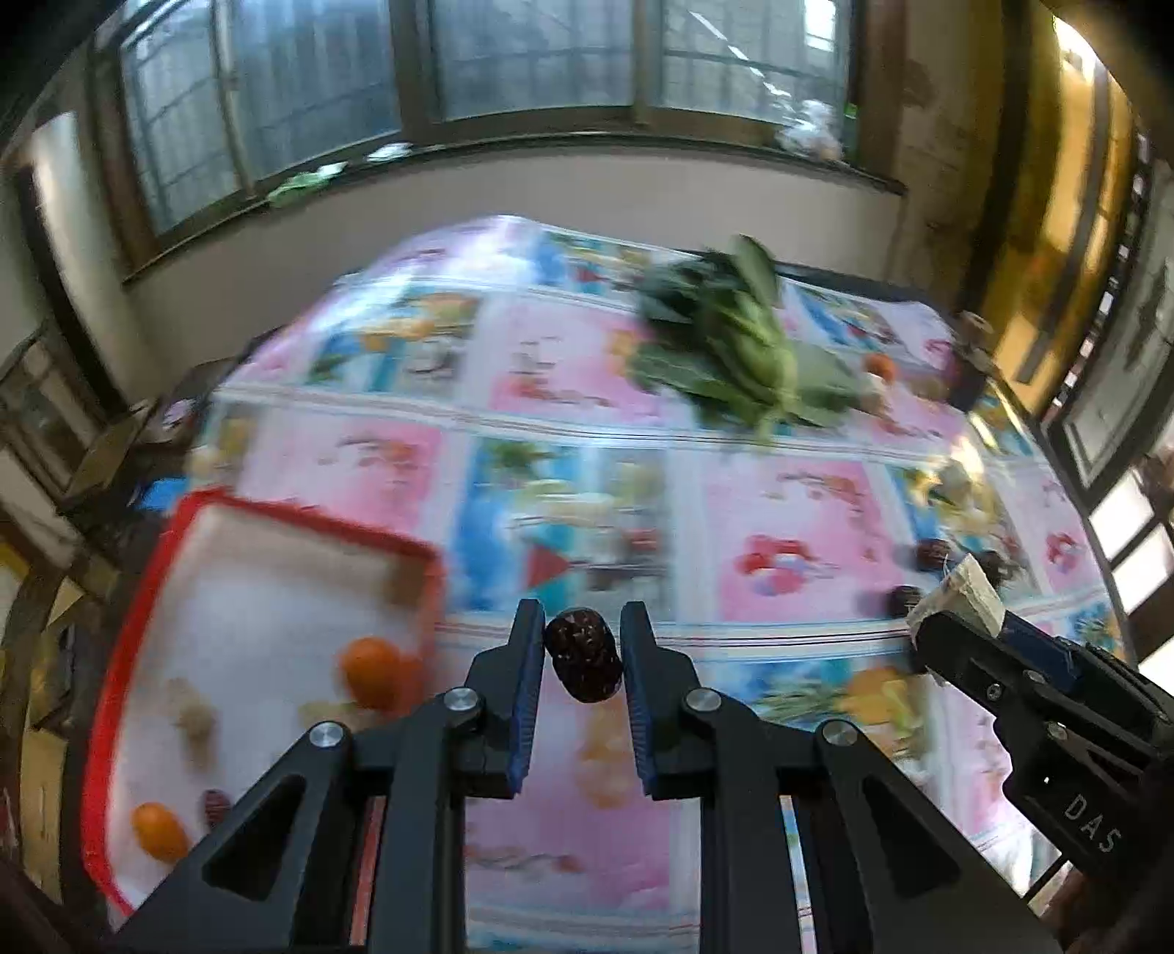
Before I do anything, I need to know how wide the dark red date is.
From the image, the width of the dark red date is estimated at 1.6 cm.
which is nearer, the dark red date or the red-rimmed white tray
From the camera's viewpoint, the closer of the dark red date and the red-rimmed white tray is the dark red date.
